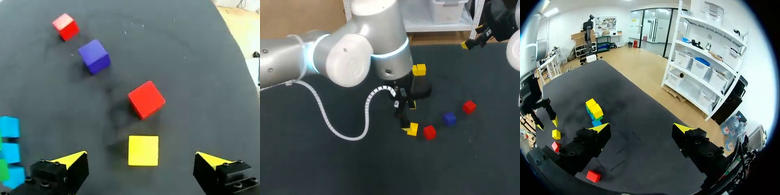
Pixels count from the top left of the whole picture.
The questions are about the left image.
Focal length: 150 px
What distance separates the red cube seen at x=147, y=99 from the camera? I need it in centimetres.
15.3 cm.
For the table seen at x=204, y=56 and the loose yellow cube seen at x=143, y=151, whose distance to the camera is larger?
The table.
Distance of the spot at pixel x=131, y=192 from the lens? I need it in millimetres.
154 mm.
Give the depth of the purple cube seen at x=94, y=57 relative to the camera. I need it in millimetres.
171 mm.
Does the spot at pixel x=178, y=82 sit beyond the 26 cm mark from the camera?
No.
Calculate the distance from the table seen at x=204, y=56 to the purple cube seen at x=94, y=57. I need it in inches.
6.3 in.
